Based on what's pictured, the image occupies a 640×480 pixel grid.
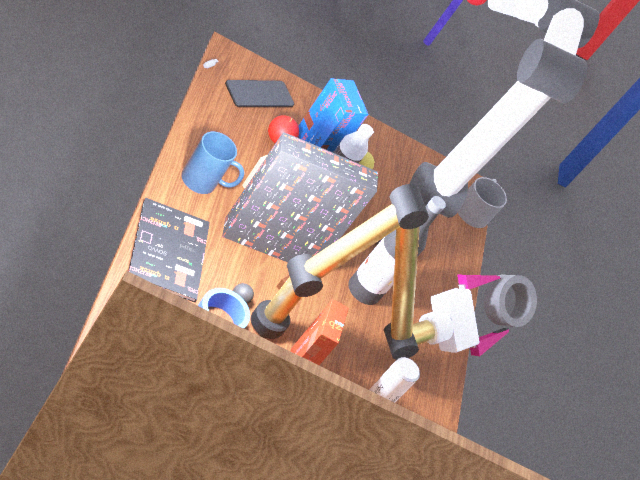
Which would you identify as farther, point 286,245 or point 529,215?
point 529,215

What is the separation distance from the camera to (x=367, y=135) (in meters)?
2.73

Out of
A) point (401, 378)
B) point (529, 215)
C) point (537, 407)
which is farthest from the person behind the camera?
point (529, 215)

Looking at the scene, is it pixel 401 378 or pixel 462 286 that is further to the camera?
pixel 462 286

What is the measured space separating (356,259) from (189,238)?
390mm

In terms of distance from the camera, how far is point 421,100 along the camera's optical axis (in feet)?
14.00

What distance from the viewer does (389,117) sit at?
13.562 feet

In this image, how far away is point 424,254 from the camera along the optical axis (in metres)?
2.85

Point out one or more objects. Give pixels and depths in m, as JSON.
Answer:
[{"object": "mug", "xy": [482, 202], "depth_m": 2.929}]

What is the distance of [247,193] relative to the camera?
8.300 feet

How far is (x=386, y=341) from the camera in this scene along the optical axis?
2633 millimetres

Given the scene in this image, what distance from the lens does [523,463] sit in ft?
11.46

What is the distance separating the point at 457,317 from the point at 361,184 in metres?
0.35

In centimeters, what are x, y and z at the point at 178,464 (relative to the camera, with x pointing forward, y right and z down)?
(216.6, -23.6, 37.5)

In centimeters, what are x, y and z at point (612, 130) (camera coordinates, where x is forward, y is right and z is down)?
(414.6, 93.5, -35.0)

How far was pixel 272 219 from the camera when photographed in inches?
100.27

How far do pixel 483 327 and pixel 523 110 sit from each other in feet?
4.60

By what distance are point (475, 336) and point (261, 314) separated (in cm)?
45.2
